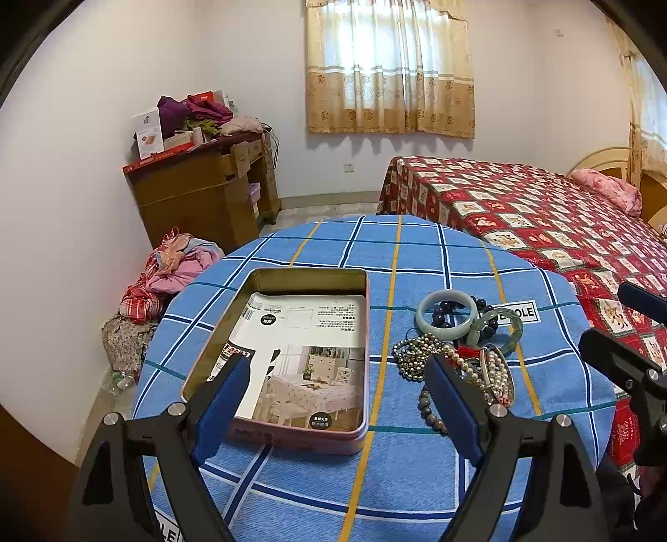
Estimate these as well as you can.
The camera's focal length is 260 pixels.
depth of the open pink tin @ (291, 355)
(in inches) roughly 10.3 in
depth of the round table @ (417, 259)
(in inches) roughly 15.1 in
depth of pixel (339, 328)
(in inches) roughly 11.4 in
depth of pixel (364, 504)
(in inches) roughly 5.2 in
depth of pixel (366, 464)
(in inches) roughly 6.5 in
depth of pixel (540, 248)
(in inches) roughly 16.1 in
